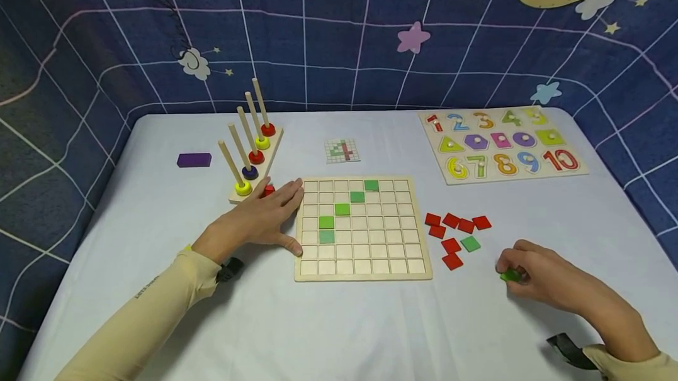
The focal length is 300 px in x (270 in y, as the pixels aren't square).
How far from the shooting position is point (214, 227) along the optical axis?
0.422 metres

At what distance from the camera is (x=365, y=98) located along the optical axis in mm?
720

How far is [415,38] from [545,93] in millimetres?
362

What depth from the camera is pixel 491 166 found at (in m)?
0.625

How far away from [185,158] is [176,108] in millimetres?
183

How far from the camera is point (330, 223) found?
1.775 feet

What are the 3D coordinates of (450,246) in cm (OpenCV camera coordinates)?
(19.2, 10.7, 52.6)

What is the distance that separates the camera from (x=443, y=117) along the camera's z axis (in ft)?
2.316

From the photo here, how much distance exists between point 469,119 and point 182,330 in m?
0.718

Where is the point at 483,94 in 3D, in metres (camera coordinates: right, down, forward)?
(0.340, -0.251, 0.722)

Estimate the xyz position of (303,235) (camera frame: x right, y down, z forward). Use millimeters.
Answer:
(-62, 87, 526)

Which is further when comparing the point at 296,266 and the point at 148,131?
the point at 148,131

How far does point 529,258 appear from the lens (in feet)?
1.375

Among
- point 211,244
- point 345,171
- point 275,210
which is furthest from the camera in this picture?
point 345,171

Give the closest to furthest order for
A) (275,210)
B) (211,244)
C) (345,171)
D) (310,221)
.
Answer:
(211,244) < (275,210) < (310,221) < (345,171)

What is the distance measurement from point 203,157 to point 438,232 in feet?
1.599

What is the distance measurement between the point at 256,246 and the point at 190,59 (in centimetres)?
44.2

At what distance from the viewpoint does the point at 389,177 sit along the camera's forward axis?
1.988 ft

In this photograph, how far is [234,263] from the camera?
46.9 centimetres

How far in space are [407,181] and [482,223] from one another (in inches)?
6.22

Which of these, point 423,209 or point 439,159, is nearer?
point 423,209

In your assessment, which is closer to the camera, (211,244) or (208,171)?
(211,244)

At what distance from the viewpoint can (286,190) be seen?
560 mm
